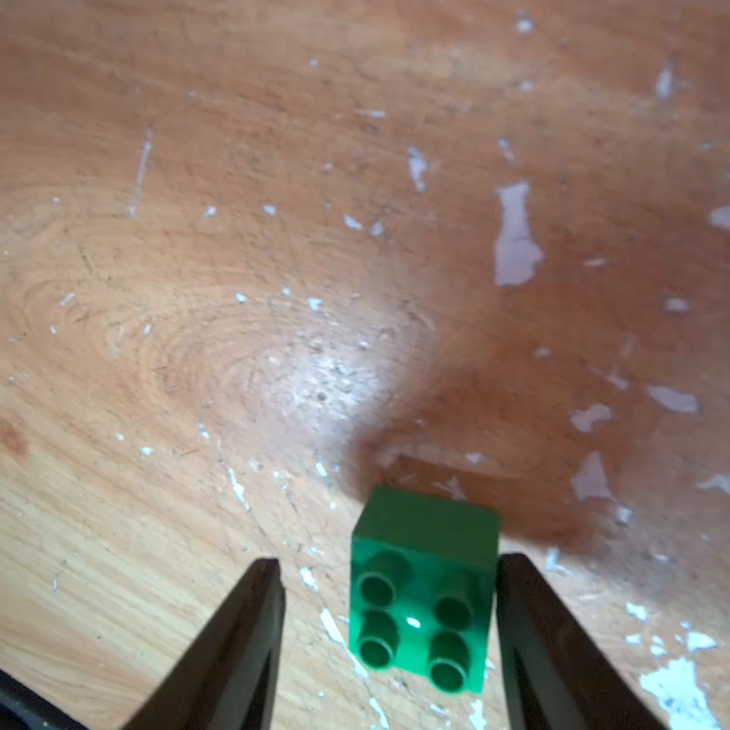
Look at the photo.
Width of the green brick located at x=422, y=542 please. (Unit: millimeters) 30 millimeters.
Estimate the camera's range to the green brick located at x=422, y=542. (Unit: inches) 3.8 inches.
